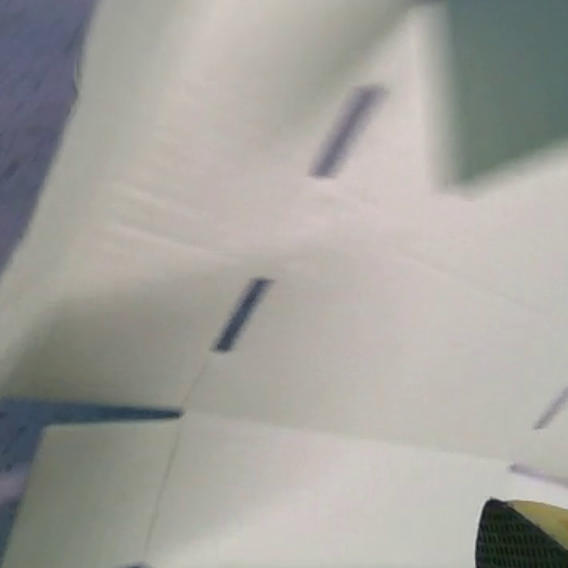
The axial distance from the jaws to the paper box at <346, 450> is 88 millimeters.
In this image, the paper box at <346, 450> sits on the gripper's right.
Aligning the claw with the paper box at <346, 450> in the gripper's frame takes 38 millimeters to the right and 58 millimeters down.
